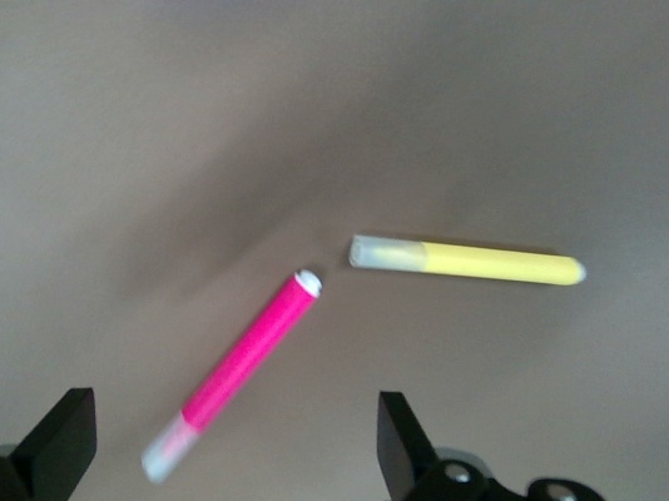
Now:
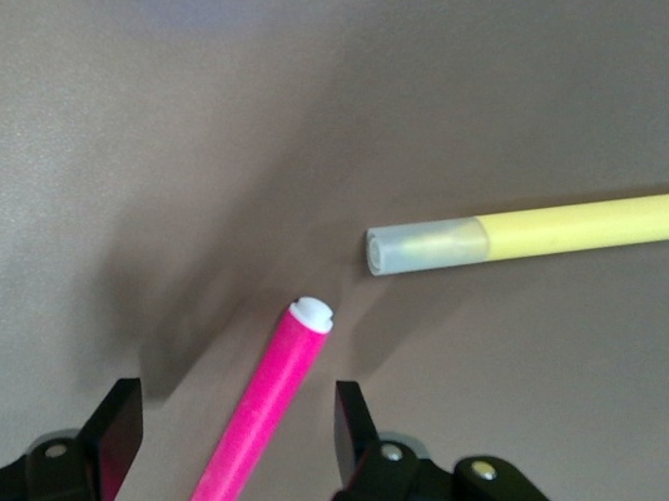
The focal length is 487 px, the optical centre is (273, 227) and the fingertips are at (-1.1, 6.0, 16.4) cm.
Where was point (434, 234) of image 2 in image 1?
[395, 247]
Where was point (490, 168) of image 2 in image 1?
[437, 214]
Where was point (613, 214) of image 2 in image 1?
[502, 258]
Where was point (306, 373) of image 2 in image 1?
[293, 323]
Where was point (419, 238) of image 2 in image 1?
[385, 248]
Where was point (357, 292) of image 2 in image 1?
[338, 275]
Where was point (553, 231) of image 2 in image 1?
[466, 261]
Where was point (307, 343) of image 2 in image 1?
[303, 300]
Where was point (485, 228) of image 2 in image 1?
[426, 250]
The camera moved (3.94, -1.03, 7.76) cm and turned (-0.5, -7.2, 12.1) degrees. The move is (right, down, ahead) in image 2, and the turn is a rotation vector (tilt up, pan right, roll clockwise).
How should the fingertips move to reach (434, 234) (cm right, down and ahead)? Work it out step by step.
Same point in image 1: (395, 247)
Lens distortion: small
With the camera's turn undone = (395, 247) rotated by (0.5, 7.2, -12.1) degrees = (463, 210)
Parallax in x = 463 − 434 = 29 px
Pixels from centre = 463 − 273 = 190 px
Depth = (focal length × move right − pixels from centre × move ahead) ÷ parallax = (487 × 3.94 − 190 × 7.76) ÷ 29 = (1918.78 − 1474.4) ÷ 29 = 444.38 ÷ 29 = 15.3 cm
Right of the camera = (x − centre x) × depth ÷ focal length = (434 − 273) × 15.3 ÷ 487 = 5.1 cm
Down from the camera = (y − centre y) × depth ÷ focal length = (234 − 227) × 15.3 ÷ 487 = 0.2 cm
Offset = (right, down, depth) − fingertips = (5.1, 0.2, 15.3) − (-1.1, 6.0, 16.4) = (6.2, -5.8, -1.1) cm
Between the fingers? no
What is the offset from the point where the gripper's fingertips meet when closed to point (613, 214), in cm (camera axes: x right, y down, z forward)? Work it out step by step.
Same point in image 1: (502, 258)
Lens distortion: small
With the camera's turn undone = (502, 258) rotated by (0.5, 7.2, -12.1) degrees = (583, 197)
Parallax in x = 583 − 613 = -30 px
Pixels from centre = 583 − 273 = 310 px
Depth = (focal length × move right − pixels from centre × move ahead) ÷ parallax = (487 × 3.94 − 310 × 7.76) ÷ (-30) = (1918.78 − 2405.6) ÷ (-30) = -486.82 ÷ (-30) = 16.2 cm
Right of the camera = (x − centre x) × depth ÷ focal length = (613 − 273) × 16.2 ÷ 487 = 11.3 cm
Down from the camera = (y − centre y) × depth ÷ focal length = (214 − 227) × 16.2 ÷ 487 = -0.4 cm
Offset = (right, down, depth) − fingertips = (11.3, -0.4, 16.2) − (-1.1, 6.0, 16.4) = (12.4, -6.4, -0.2) cm
Between the fingers? no
